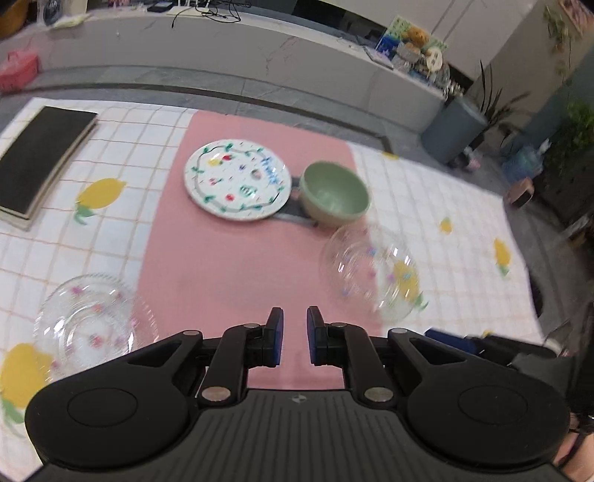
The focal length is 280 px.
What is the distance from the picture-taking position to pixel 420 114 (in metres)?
1.36

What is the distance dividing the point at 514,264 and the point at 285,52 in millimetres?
1255

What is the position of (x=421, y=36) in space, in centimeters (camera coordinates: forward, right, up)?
(106.1, 66.6, 114.5)

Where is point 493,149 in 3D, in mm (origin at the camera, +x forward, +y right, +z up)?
(1831, 1670, 843)

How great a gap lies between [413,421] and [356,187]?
34.6cm

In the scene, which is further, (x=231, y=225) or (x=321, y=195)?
(x=321, y=195)

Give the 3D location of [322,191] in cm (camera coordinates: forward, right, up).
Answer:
(37.5, 3.3, 7.8)

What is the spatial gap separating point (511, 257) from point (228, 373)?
708 mm

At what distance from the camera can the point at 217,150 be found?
36.5cm

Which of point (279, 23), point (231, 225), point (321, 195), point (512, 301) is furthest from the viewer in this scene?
point (279, 23)

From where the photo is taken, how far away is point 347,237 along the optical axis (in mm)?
376

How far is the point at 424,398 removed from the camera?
5.4cm

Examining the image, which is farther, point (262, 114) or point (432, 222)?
point (262, 114)

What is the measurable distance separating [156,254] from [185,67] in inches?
50.31

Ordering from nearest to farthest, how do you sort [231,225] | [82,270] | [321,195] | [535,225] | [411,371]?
[411,371], [82,270], [231,225], [321,195], [535,225]

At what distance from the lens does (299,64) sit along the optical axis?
1.14m

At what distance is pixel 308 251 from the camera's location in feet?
1.13

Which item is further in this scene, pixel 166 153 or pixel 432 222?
pixel 432 222

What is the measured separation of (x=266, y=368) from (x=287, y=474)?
0.24 meters

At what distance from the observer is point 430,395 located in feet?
0.18

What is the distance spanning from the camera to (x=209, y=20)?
2.897 ft

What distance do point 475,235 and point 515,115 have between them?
1.78 meters

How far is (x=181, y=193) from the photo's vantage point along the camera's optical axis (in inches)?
12.66
